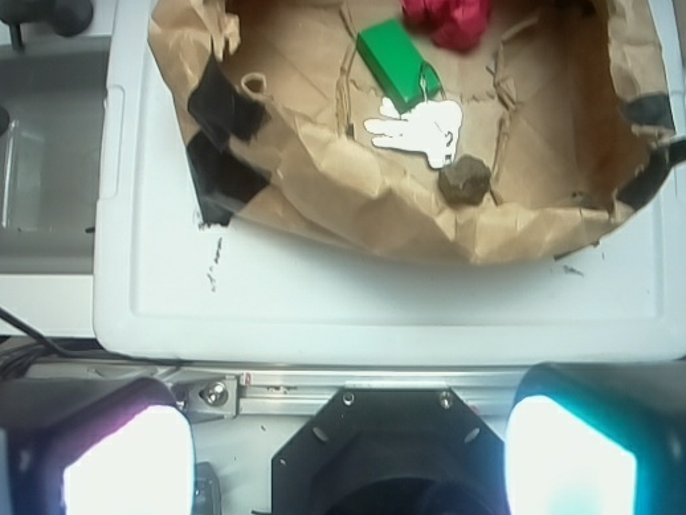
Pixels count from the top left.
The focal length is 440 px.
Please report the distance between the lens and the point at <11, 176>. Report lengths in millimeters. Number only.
320
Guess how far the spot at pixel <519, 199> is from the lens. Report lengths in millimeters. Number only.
288
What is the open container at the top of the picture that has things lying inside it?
It is a crumpled brown paper bag with black tape on it.
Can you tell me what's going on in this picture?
A camera on a gripper looks down at an open brown paper bag on a white surface, with a few small objects inside the bag and the dark gripper parts along the bottom edge.
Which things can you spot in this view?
I can see a brown paper bag, a green block, a crumpled red item, a white item, a brownish rock-like lump, black tape, a white surface and parts of the gripper.
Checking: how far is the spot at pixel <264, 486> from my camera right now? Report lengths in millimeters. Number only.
295
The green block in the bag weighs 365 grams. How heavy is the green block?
The green block weighs 365 grams.
